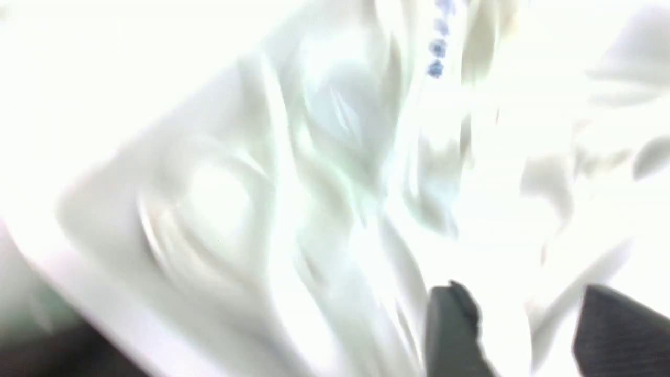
Operator: What distance separates the surface at (610,321) from the surface at (459,353)? Measure in inches.
Robot: 1.7 in
Operator: What's the distance from my viewpoint to the surface at (459,353)? Measure in inches.
Robot: 3.3 in
Operator: Would the surface at (610,321) be more than 1.9 in from the camera in this shot? (yes/no)
Robot: Yes
Operator: Is the surface at (446,342) at less than 2 in from the camera? (yes/no)
Robot: No
